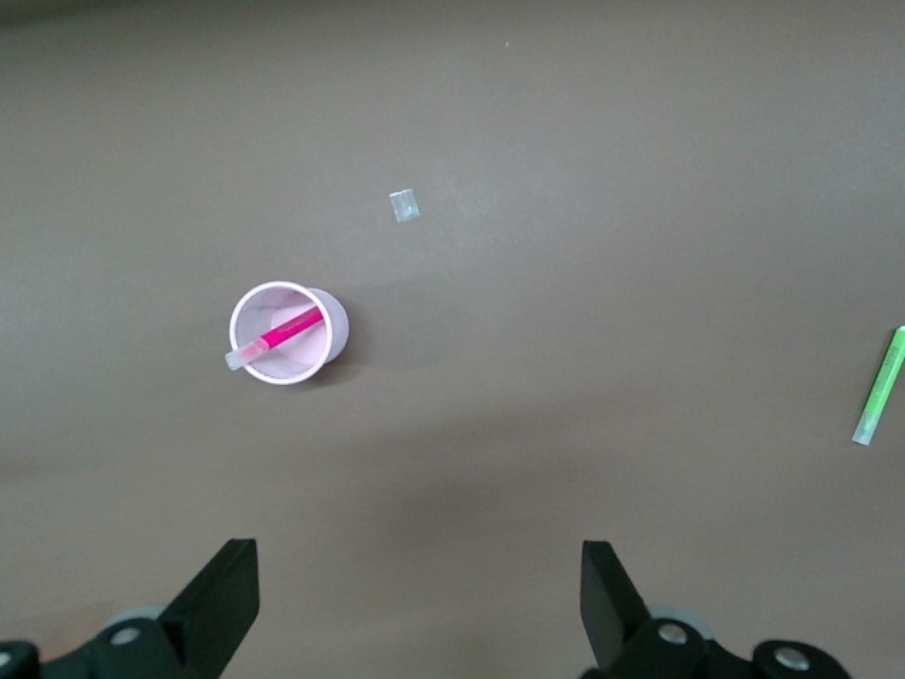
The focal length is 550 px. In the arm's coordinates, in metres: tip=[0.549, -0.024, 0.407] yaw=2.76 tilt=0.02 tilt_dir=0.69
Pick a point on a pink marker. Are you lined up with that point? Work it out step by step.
Pink marker: at (236, 360)
Spot straight below the gripper: (452, 362)
Offset right in the picture ≈ -0.184 m
Offset up in the picture ≈ 0.019 m
Picture right, in the arm's axes = (cos(yaw), sin(yaw)) = (cos(2.76), sin(2.76)) = (-0.928, 0.372)
Picture up, in the arm's axes = (-sin(yaw), cos(yaw)) = (-0.372, -0.928)
Move = offset right × picture right + offset up × picture up = -0.184 × (-0.928, 0.372) + 0.019 × (-0.372, -0.928) = (0.164, -0.086) m
Target = tip + move = (0.549, -0.024) + (0.164, -0.086) = (0.713, -0.110) m
Distance to move = √(0.164² + (-0.086)²) = 0.185 m
Lined up (within 0.02 m)? 0.185 ≥ 0.02, so no
